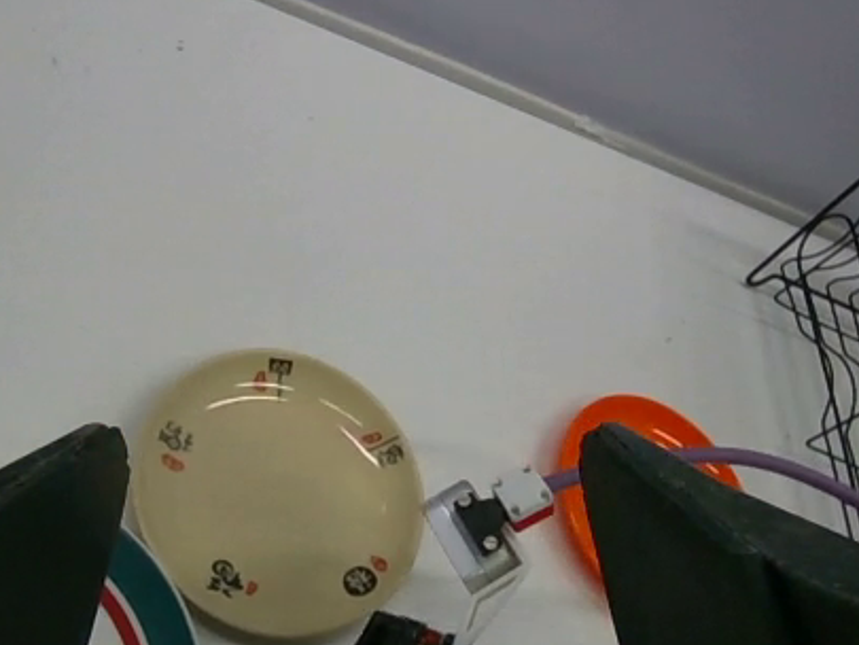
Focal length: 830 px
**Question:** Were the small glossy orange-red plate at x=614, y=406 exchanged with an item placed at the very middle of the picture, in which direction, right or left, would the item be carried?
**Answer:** Right

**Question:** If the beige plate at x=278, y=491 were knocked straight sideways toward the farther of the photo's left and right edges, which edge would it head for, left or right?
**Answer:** Right

